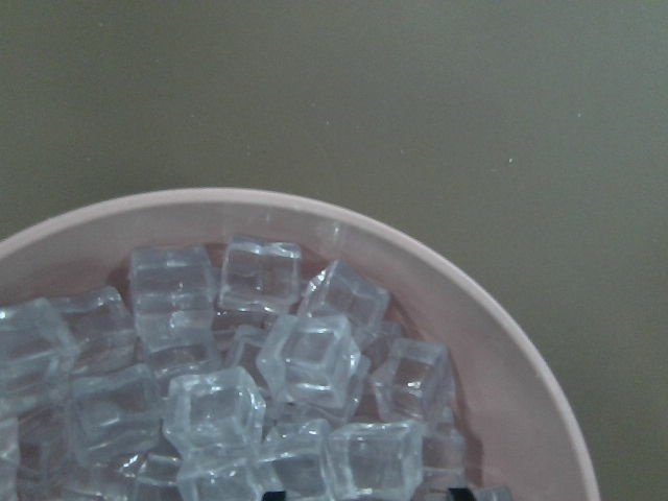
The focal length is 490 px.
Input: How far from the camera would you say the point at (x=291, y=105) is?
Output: about 215 millimetres
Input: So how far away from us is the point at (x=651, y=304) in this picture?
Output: about 231 millimetres
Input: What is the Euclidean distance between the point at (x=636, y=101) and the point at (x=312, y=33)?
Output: about 158 millimetres
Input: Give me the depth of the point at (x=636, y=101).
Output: about 232 millimetres
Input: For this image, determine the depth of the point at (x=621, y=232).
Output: about 230 millimetres
